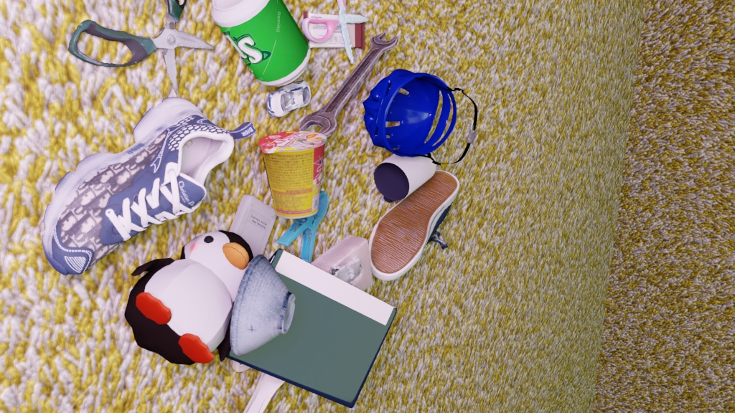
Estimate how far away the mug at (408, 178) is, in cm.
125.1
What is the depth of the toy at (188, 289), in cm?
87.1
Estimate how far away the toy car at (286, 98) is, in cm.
98.8
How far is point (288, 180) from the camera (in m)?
0.93
